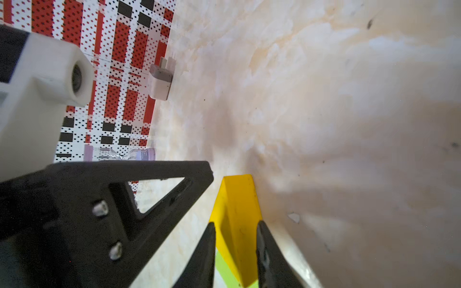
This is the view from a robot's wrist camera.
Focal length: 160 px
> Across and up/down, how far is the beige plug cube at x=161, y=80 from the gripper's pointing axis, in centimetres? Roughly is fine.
left: 11 centimetres, up: 6 centimetres
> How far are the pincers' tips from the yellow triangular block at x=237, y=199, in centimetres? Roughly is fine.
2 centimetres
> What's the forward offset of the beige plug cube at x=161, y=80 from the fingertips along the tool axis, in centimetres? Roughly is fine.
20 centimetres
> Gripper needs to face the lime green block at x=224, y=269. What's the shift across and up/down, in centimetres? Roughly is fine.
left: 0 centimetres, down: 3 centimetres
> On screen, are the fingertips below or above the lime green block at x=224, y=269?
above
